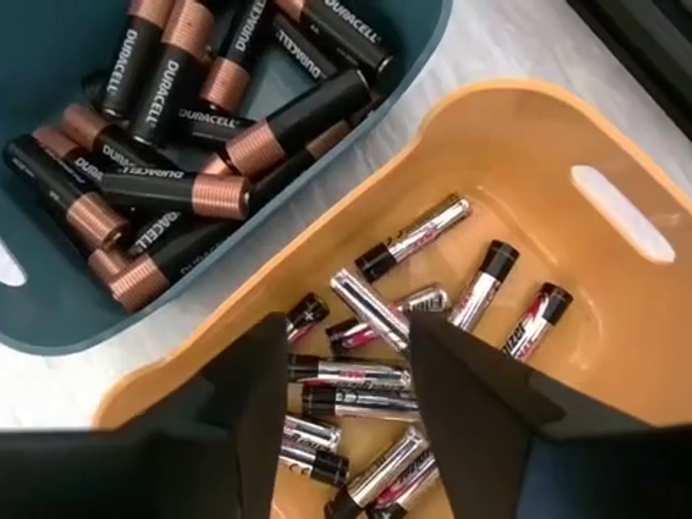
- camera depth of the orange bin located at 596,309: 15.1 centimetres
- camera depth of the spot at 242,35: 15.9 centimetres
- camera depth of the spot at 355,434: 16.3 centimetres
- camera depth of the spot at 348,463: 16.2 centimetres
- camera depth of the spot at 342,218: 13.9 centimetres
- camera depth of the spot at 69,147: 16.2 centimetres
